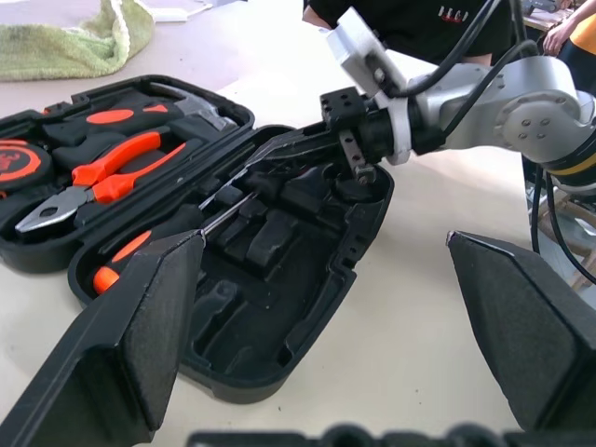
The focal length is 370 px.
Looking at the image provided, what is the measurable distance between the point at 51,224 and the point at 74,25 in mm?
444

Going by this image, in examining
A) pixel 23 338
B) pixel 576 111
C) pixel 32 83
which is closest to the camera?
pixel 23 338

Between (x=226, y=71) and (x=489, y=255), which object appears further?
(x=226, y=71)

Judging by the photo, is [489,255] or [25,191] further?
[25,191]

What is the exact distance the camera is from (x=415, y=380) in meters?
0.209

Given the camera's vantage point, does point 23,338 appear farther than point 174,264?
Yes

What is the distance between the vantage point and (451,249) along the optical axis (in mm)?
103

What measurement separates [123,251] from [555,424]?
0.213 metres

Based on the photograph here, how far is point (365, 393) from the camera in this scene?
7.81 inches

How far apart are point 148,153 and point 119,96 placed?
0.099 meters

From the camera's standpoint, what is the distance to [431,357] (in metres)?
0.221

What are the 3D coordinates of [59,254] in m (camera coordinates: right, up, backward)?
(-0.136, -0.017, -0.208)

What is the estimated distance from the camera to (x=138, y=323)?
6.2 centimetres

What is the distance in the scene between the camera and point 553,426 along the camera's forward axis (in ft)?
0.209

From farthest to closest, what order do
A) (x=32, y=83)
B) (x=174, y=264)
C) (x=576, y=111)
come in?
(x=32, y=83) > (x=576, y=111) > (x=174, y=264)

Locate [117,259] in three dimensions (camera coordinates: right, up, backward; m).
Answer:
(-0.103, -0.020, -0.210)

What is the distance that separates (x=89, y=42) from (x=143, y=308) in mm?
485

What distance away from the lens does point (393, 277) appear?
0.865 feet

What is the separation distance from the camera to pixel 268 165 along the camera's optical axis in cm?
28.9

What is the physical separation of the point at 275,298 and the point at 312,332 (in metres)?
0.040

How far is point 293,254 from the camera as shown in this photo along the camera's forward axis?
26.1 centimetres

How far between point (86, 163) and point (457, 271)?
0.877 ft

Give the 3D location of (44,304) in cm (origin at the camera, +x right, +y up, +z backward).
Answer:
(-13.8, -4.3, -19.7)
